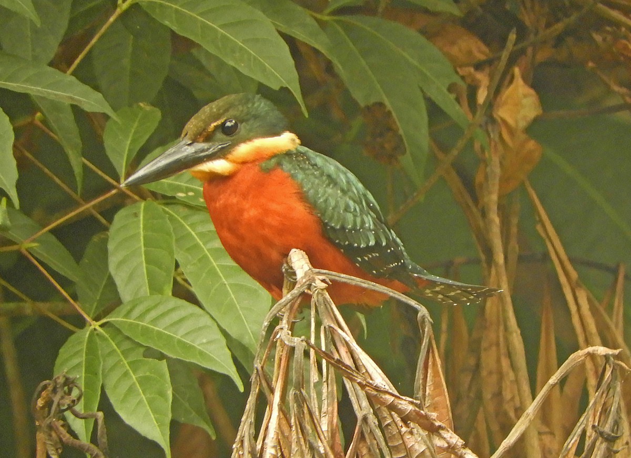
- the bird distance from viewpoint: 0.538 metres
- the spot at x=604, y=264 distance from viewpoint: 0.707 metres
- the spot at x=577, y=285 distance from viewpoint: 0.704 metres
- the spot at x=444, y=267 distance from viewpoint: 0.688 metres
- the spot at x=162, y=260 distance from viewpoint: 0.587 metres
